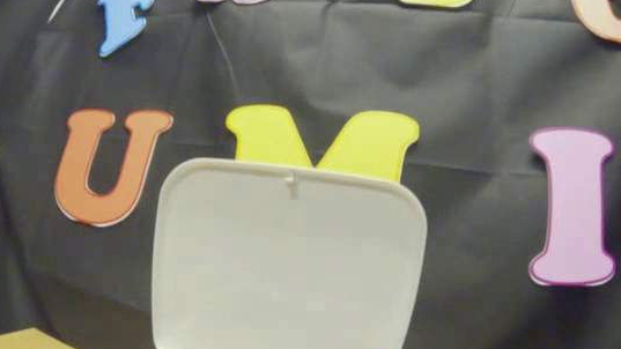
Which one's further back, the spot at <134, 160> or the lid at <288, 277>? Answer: the spot at <134, 160>
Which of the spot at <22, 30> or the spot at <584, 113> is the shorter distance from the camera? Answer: the spot at <584, 113>
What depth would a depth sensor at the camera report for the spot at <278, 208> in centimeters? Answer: 24.8 cm
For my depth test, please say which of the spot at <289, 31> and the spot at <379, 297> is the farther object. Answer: the spot at <289, 31>
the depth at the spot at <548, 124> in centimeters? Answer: 55.4 cm
